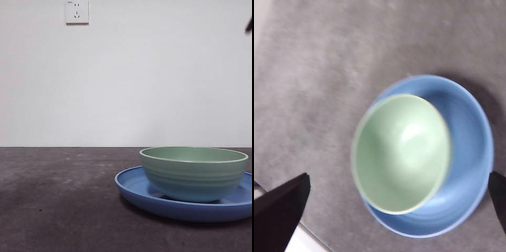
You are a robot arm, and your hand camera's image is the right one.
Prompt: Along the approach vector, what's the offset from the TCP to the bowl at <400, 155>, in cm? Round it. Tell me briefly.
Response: To be level with the bowl at <400, 155>, the gripper must still advance 20 centimeters.

